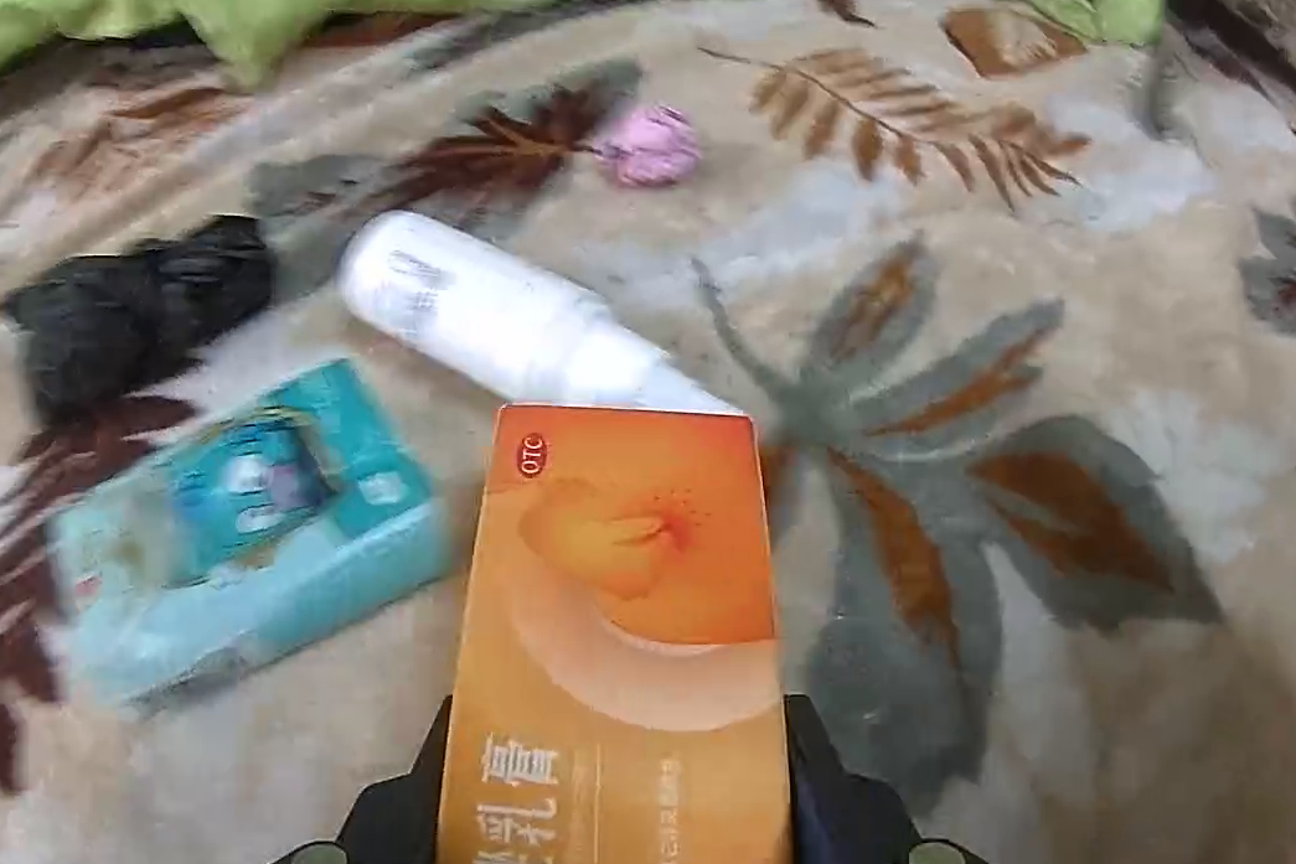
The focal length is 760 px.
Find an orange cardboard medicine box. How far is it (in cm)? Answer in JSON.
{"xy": [614, 815], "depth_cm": 9.2}
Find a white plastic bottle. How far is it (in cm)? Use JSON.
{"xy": [504, 321], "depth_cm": 15.8}
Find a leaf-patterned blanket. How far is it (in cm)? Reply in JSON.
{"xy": [1027, 299], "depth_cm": 19.6}
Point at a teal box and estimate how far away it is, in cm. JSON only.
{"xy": [283, 523], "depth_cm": 12.3}
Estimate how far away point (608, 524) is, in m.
0.12
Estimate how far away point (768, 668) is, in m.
0.11
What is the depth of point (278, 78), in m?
0.30
